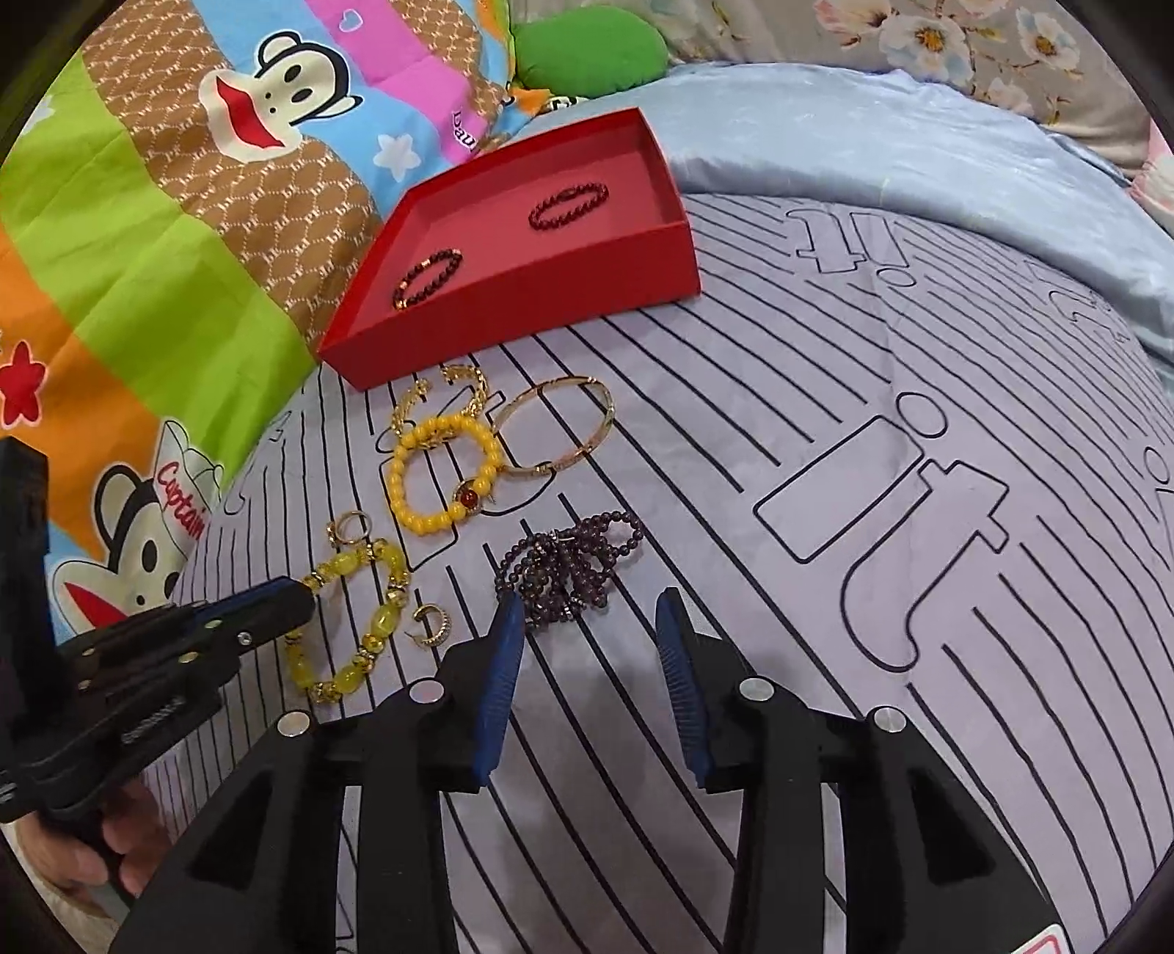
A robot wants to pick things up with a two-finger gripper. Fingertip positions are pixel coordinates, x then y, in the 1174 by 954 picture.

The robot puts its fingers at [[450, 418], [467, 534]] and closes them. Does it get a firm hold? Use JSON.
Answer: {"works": true}

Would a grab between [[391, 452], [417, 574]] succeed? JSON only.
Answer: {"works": false, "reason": "slips"}

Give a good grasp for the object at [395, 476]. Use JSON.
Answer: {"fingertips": [[382, 482], [517, 442]]}

